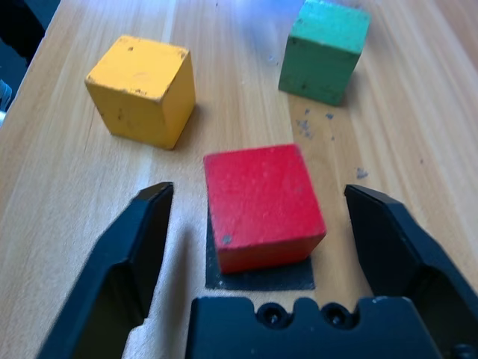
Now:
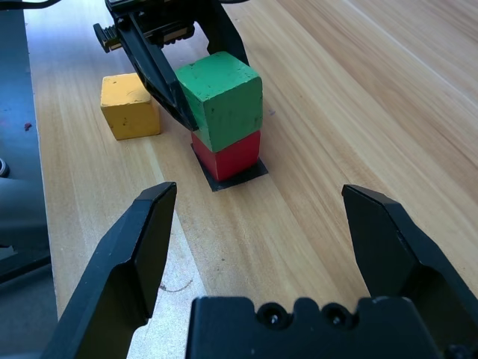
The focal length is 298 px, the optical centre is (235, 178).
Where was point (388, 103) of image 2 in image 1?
out of view
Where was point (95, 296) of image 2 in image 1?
on the gripper
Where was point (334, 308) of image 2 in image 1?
on the gripper
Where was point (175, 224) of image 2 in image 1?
hidden
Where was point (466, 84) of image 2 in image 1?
out of view
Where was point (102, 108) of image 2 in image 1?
[87, 84]
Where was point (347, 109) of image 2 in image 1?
out of view
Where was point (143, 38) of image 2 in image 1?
out of view
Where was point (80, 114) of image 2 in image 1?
[82, 81]
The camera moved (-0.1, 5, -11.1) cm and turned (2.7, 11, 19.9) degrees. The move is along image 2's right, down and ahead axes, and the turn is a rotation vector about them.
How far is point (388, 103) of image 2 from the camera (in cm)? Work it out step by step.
Same point in image 1: out of view, so can't triangulate
Depth ~ 29.0 cm
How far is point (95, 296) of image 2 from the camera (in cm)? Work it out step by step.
Same point in image 1: it moves with the camera, so can't triangulate
Depth ~ 6.9 cm
